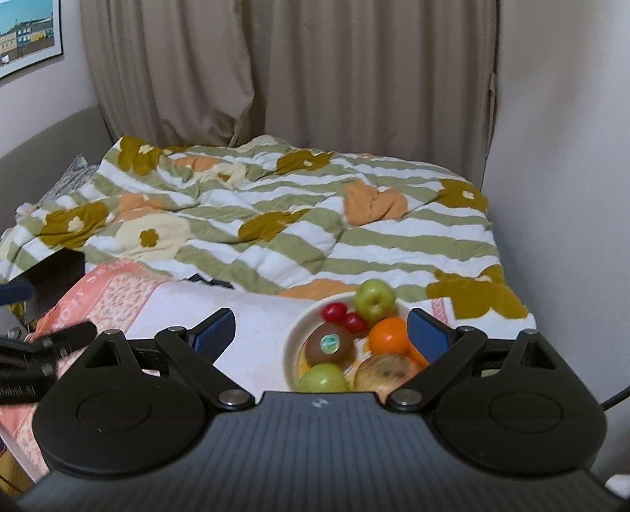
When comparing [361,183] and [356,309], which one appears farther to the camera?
[361,183]

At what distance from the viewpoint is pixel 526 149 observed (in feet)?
2.62

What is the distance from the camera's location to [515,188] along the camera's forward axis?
89.5 centimetres

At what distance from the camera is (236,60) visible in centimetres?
108.9

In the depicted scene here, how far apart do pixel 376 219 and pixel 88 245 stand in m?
1.01

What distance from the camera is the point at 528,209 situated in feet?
2.66

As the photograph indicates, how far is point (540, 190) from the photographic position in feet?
2.40

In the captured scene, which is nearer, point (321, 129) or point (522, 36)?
point (522, 36)

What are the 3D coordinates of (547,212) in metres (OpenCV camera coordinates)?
(0.691, -0.099, 0.692)

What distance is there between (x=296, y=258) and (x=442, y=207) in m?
0.54

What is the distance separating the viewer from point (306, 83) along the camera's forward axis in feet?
4.11

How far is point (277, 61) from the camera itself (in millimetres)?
1145

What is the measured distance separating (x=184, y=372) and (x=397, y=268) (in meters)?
0.68

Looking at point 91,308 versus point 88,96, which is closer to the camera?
point 91,308

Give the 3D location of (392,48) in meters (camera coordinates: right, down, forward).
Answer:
(0.318, -0.854, 1.044)

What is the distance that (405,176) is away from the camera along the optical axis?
1.11 m

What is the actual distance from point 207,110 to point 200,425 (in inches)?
60.38

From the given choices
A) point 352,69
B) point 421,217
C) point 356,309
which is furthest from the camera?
point 352,69

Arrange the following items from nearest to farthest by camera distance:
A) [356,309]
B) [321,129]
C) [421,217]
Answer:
[356,309] → [421,217] → [321,129]

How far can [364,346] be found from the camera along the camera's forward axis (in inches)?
14.24

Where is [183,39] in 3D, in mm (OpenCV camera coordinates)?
(-647, -977, 1040)

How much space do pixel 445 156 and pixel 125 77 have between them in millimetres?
1799

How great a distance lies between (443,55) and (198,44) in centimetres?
110.7
